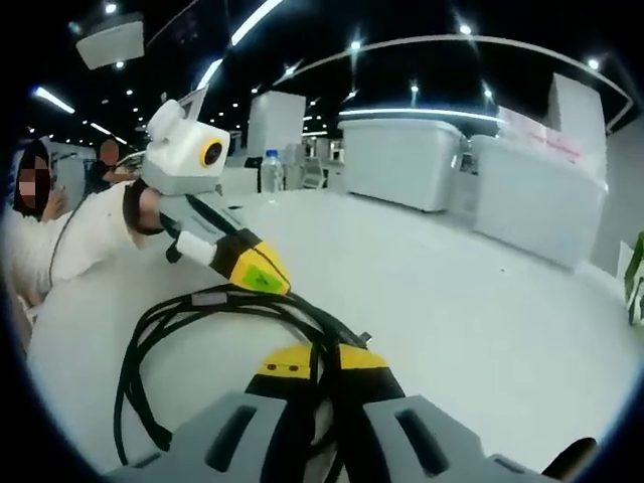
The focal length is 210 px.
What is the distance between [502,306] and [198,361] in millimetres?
288

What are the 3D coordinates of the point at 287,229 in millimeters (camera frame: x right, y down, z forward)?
(-74, -21, 348)

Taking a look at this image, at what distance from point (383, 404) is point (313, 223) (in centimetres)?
35.6

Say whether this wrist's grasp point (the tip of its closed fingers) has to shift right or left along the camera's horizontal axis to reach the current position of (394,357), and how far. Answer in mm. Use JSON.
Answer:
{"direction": "right", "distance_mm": 32}

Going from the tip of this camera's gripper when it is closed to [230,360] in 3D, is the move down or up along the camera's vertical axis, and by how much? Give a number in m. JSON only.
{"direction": "down", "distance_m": 0.020}

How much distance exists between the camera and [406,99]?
11.601ft

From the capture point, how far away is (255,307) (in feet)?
0.527

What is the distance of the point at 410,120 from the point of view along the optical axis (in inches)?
20.33

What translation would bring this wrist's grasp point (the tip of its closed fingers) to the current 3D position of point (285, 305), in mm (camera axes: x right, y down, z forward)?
(-50, -3, 41)

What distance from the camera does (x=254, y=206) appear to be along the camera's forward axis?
19.33 inches

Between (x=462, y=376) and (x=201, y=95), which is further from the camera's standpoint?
(x=201, y=95)

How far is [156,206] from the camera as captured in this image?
0.132 meters

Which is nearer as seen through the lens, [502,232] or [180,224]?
[180,224]

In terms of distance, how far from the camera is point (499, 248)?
1.204 ft

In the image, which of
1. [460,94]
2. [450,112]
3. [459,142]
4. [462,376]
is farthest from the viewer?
[450,112]

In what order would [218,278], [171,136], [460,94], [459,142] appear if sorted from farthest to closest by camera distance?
[460,94] → [459,142] → [218,278] → [171,136]

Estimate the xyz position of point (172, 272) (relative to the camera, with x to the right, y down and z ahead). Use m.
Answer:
(-0.179, 0.034, 0.188)

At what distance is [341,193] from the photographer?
2.559ft

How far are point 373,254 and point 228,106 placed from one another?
5.580 m

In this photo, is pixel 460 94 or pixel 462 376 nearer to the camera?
pixel 462 376

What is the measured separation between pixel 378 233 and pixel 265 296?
25.2 centimetres

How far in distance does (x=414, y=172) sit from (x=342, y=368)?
0.616 m

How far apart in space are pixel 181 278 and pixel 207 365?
12.1cm

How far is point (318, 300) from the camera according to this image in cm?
18.2

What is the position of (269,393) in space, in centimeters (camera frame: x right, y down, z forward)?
(-2.1, 5.2, 5.7)

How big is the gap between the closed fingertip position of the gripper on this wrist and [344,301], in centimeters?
5.6

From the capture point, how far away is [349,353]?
0.092 metres
